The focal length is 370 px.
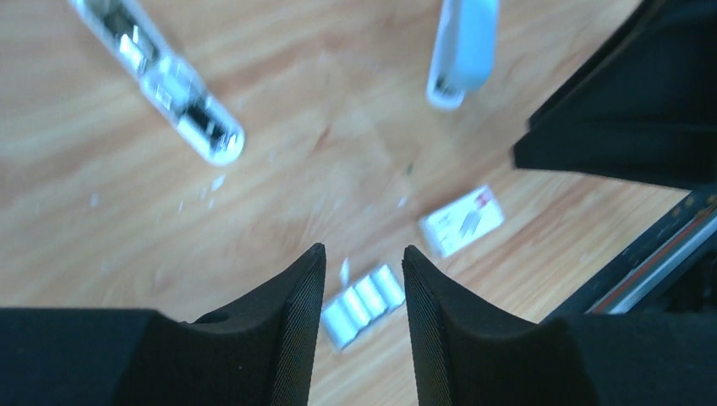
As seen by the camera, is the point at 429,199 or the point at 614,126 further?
the point at 429,199

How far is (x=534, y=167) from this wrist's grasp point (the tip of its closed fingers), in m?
0.097

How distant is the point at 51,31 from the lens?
21.9 centimetres

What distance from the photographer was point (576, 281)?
297mm

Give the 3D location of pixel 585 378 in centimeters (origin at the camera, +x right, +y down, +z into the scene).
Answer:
(1.9, 1.5, 3.1)

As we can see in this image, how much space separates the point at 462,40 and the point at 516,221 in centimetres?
14.2

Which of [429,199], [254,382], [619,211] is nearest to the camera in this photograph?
[254,382]

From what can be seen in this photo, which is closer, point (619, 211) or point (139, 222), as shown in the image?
point (139, 222)

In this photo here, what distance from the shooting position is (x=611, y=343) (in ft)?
0.106

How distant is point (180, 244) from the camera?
0.739 ft

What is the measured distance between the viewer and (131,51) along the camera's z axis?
19.1 centimetres

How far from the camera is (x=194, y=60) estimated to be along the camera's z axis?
0.782ft

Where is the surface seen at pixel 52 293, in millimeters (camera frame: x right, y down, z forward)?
(-178, 50, 205)

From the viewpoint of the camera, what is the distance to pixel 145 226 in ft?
0.726

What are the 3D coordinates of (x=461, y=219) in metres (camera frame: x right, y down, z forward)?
(0.068, 0.009, 0.257)

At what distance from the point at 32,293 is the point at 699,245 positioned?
513 millimetres

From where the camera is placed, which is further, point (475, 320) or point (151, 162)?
point (151, 162)

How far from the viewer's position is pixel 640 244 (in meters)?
0.320

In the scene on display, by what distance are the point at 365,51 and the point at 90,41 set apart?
17.8cm

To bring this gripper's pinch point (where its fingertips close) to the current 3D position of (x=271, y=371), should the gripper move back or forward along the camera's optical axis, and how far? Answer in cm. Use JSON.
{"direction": "back", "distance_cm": 8.7}

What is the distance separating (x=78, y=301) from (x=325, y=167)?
0.167 m

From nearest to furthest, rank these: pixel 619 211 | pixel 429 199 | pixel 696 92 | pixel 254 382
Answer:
pixel 254 382 < pixel 696 92 < pixel 429 199 < pixel 619 211

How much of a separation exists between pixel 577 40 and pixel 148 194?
0.369 m

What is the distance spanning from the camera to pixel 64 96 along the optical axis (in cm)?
21.7

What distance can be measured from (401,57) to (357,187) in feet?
0.352

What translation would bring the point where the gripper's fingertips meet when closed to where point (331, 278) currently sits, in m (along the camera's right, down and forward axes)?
(-0.022, 0.030, 0.097)

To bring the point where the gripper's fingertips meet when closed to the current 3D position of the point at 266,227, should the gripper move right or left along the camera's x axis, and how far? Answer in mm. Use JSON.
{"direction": "left", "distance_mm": 64}
